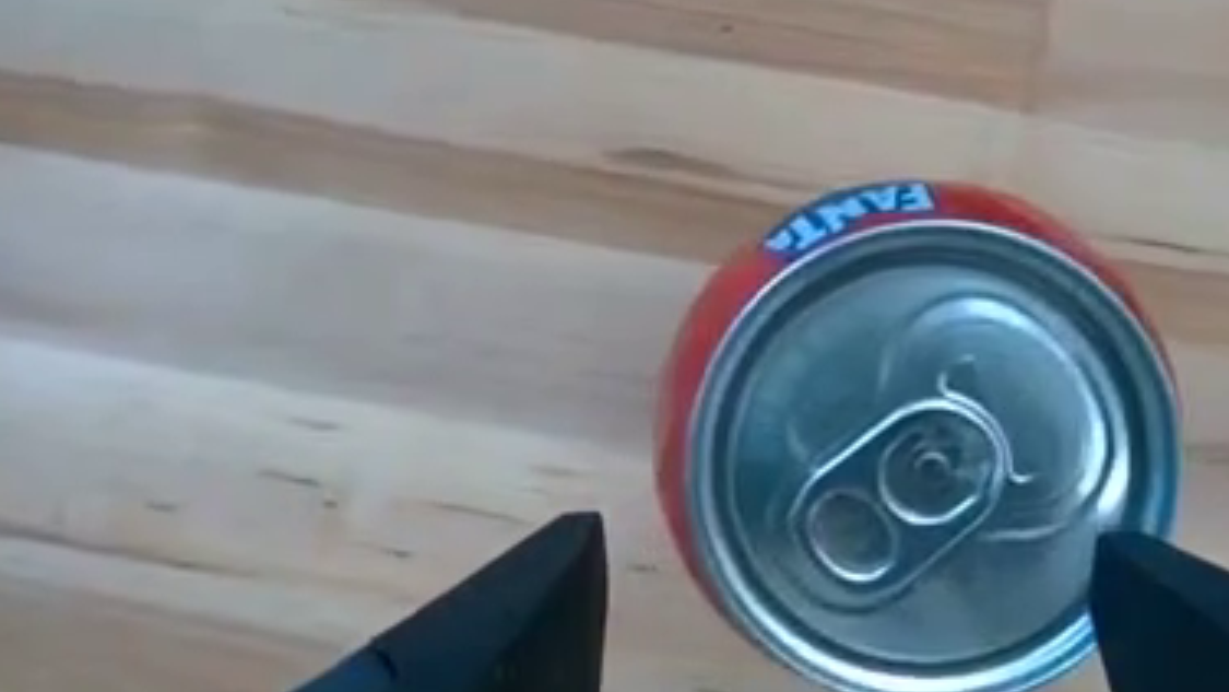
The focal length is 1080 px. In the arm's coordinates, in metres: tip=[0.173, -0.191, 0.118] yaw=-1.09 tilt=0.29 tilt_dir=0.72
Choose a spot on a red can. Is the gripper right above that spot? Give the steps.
Red can: pixel (929, 477)
Where the gripper would land: (874, 523)
Error right in the image: about 0.006 m
Error up in the image: about 0.006 m
Image right, in the arm's axes = (cos(yaw), sin(yaw)) = (cos(-1.09), sin(-1.09)) = (0.462, -0.887)
Image up, in the arm's axes = (-sin(yaw), cos(yaw)) = (0.887, 0.462)
Move = error right * image right + error up * image up = 0.006 * (0.462, -0.887) + 0.006 * (0.887, 0.462) = (0.008, -0.003) m
Goal = tip + move = (0.173, -0.191) + (0.008, -0.003) = (0.181, -0.194) m
Distance to move = sqrt(0.008^2 + (-0.003)^2) = 0.009 m
Lined up (within 0.02 m)? 0.009 < 0.02, so yes
